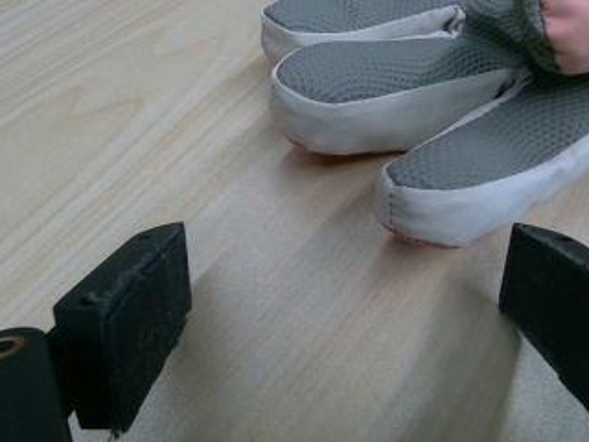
0.06 metres — is point [223, 131] closer than that to the camera?
A: Yes
B: No
B

If I'm looking through this camera, how far away is point [466, 113]?
A: 0.023 metres
B: 0.110 metres
C: 0.011 metres
D: 0.050 metres
B

If you measured straight from point [299, 78] to point [229, 28] with a ruler, what would you get?
A: 0.071 metres
B: 0.140 metres
A

Please tell me the depth of point [512, 26] as seen from the camera.
A: 0.099 metres
B: 0.053 metres
A

What's the z-distance of point [177, 358] from the camera?
A: 0.406 metres
B: 0.158 metres
C: 0.099 metres
D: 0.253 metres
C

